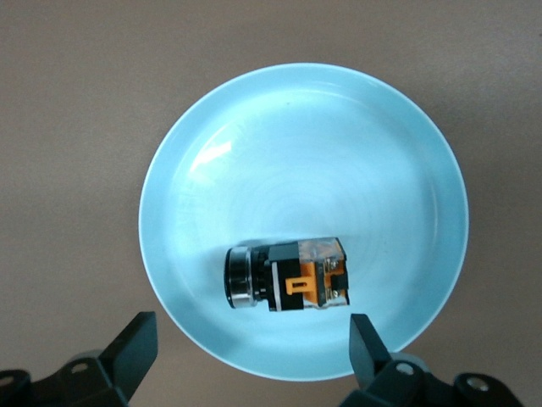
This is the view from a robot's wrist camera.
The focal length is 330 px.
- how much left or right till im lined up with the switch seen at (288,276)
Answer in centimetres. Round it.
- Approximately 2 cm right.
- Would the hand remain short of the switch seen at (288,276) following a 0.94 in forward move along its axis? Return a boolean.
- False
